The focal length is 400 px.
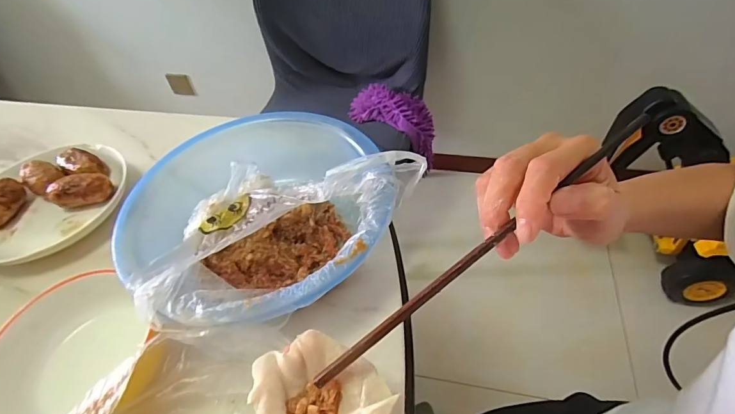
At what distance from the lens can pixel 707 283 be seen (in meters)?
1.003

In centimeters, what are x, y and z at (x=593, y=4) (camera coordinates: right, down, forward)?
(73.7, -66.0, 125.2)

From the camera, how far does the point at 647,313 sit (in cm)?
108.0

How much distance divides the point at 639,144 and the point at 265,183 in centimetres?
84.6

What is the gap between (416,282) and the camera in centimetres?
124.4

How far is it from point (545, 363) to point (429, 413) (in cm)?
33.6

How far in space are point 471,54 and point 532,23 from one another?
0.794 ft

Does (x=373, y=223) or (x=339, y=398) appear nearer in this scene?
(x=339, y=398)

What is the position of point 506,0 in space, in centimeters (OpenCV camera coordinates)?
(45.4, -67.0, 126.5)

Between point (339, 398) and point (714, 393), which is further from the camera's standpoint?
point (714, 393)

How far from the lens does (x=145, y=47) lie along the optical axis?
4.715 ft

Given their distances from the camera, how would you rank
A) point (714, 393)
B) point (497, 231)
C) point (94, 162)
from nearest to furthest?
point (497, 231), point (714, 393), point (94, 162)

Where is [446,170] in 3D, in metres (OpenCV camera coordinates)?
(0.304, -0.141, 1.531)

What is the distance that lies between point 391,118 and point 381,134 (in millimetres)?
54

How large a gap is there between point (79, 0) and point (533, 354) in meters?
1.751

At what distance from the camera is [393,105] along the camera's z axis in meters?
1.057

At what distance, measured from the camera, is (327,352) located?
0.264 metres

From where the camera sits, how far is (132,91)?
60.47 inches

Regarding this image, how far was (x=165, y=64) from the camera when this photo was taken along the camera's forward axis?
4.891ft

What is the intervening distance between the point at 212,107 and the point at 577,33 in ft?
4.620

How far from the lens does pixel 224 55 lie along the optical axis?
1.540 m

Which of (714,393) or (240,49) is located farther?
(240,49)

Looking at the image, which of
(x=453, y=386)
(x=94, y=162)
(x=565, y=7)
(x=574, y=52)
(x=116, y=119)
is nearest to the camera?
(x=94, y=162)
